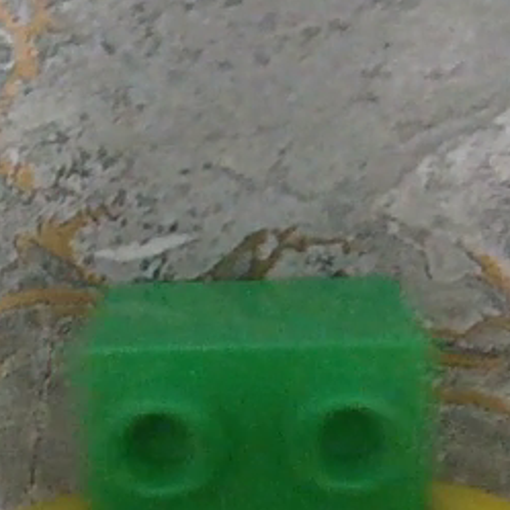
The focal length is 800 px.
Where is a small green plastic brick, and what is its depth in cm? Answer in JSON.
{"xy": [259, 412], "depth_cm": 7.3}
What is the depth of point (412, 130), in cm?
8.4
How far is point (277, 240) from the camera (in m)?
0.087
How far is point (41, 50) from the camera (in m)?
0.082
